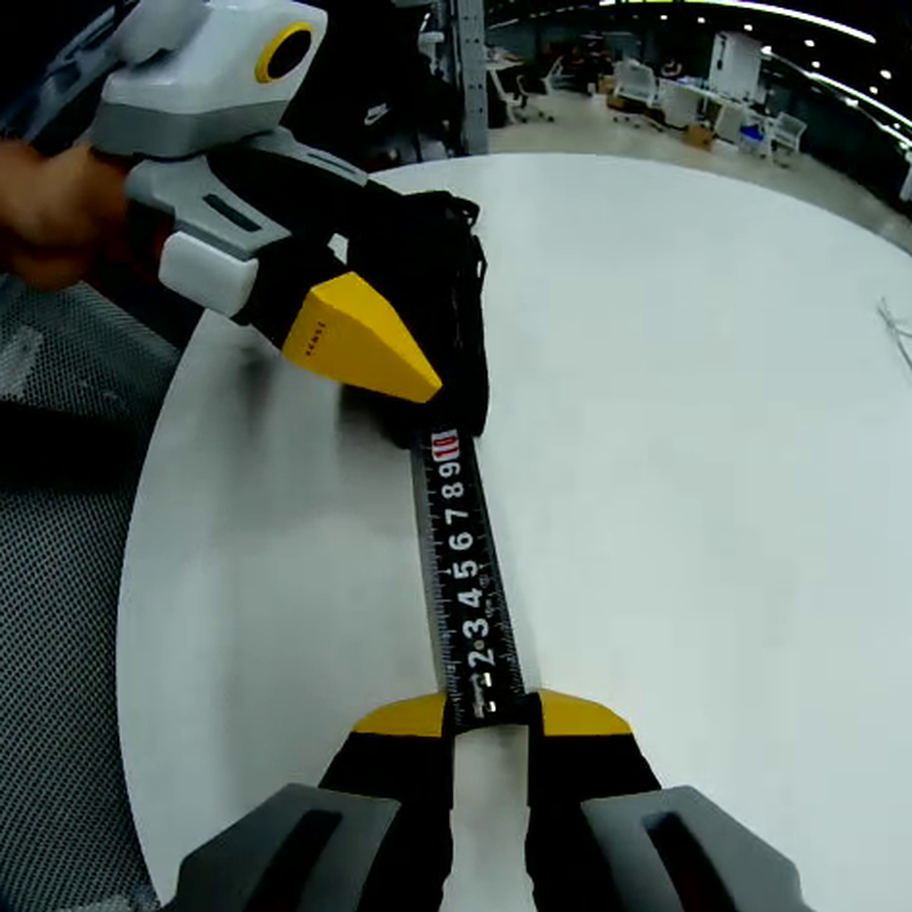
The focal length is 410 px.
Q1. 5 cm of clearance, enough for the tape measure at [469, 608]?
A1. yes

